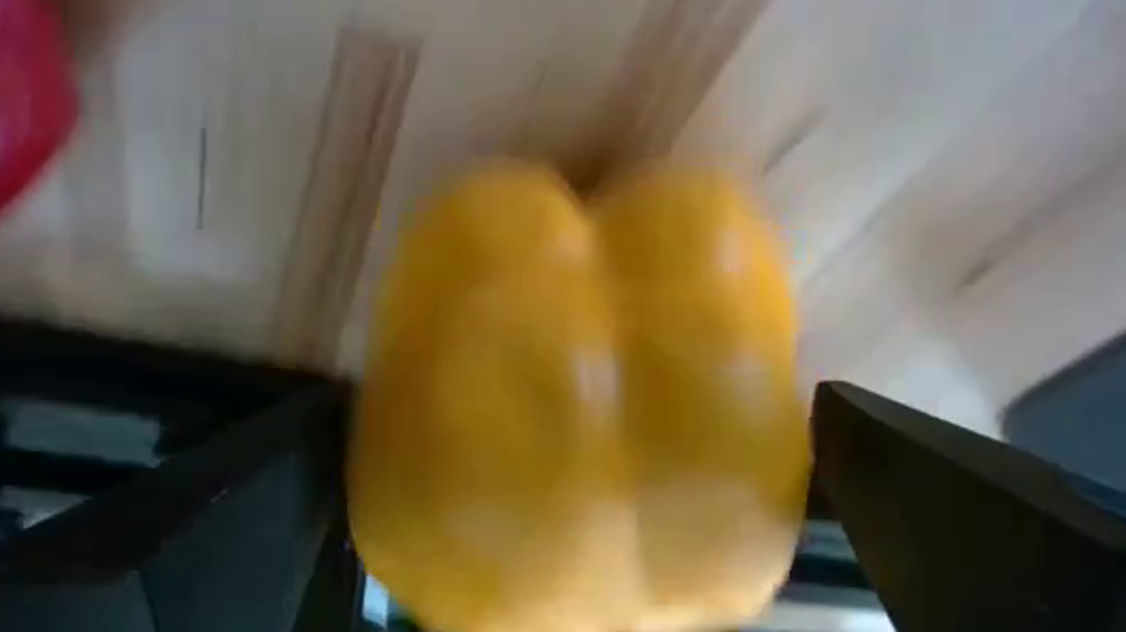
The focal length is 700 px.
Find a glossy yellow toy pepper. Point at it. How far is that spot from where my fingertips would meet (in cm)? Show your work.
Where the fingertips would meet: pixel (597, 427), depth ≈ 10.9 cm
Glossy yellow toy pepper: pixel (580, 441), depth ≈ 8.4 cm
Ahead = object depth - fingertip depth = 8.4 - 10.9 = -2.5 cm
Right of the fingertips ≈ -0.5 cm
Down from the fingertips ≈ -0.3 cm
Distance = √(ahead² + right² + down²) = √((-2.5)² + (-0.5)² + (-0.3)²) = 2.6 cm
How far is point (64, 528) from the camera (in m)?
0.064
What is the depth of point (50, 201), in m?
0.128
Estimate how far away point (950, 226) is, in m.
0.136
